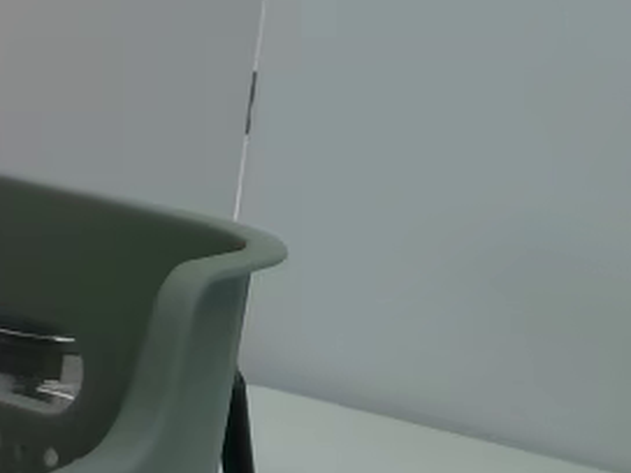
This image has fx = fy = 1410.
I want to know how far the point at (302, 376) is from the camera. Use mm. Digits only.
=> 955
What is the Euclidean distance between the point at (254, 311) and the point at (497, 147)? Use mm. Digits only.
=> 205
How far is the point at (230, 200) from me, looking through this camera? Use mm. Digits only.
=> 941
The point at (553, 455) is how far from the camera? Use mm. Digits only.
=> 889
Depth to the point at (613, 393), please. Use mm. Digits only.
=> 871
